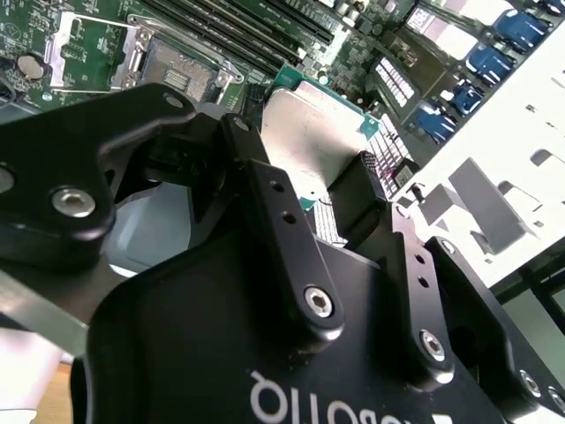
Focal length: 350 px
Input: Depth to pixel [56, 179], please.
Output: Close to 6.6 cm.
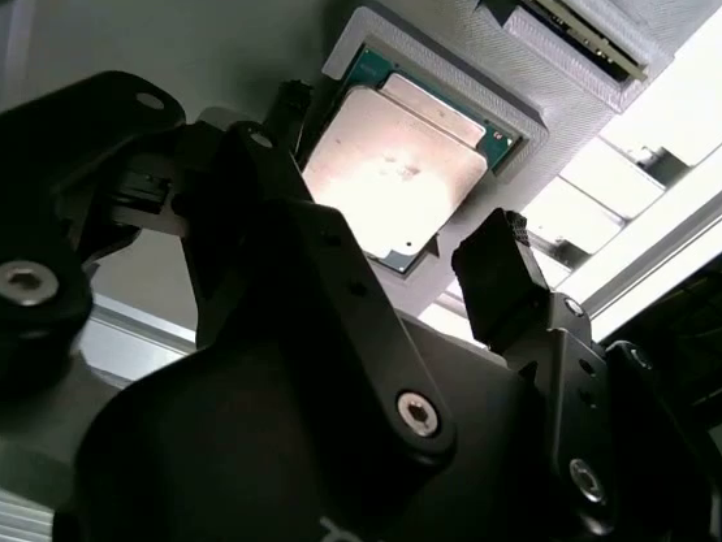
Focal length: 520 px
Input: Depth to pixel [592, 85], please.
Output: Close to 11.4 cm.
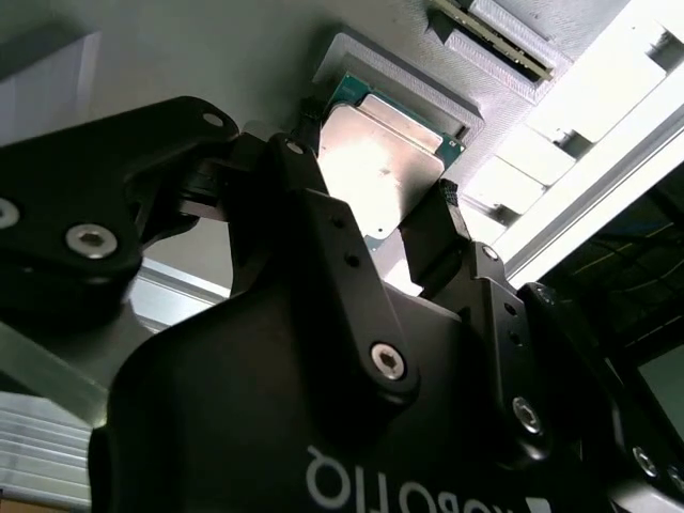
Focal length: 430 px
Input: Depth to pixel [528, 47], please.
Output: Close to 11.7 cm.
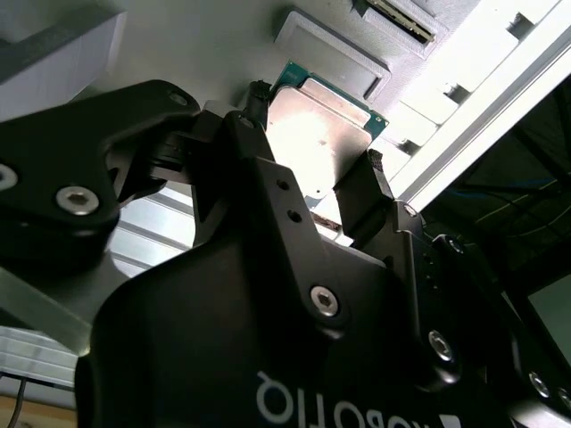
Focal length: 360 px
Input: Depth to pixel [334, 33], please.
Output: Close to 16.9 cm.
